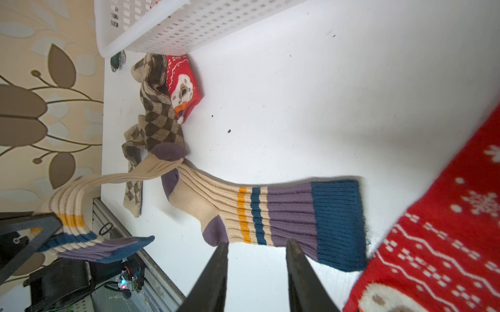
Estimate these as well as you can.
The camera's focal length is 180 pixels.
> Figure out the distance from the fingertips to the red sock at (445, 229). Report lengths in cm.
13.5
